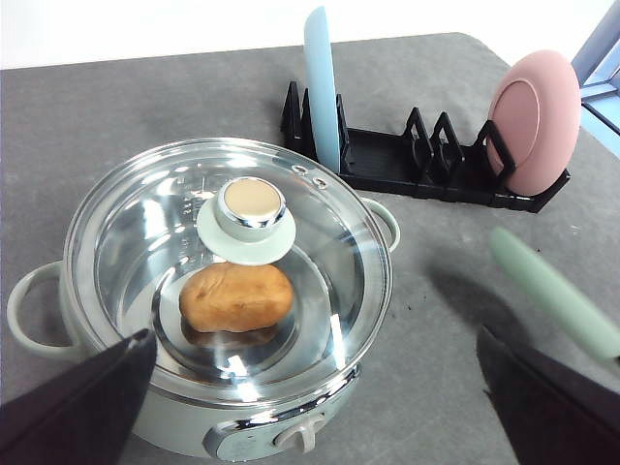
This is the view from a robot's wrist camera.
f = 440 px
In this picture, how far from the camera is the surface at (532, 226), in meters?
Around 0.668 meters
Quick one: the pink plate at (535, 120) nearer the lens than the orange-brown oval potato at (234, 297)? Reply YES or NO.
NO
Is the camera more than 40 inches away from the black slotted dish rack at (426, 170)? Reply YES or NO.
NO
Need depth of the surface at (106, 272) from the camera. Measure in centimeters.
Around 33.5 centimeters
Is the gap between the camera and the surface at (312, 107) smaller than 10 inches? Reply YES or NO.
NO
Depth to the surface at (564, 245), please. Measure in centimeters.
Around 65.8 centimeters
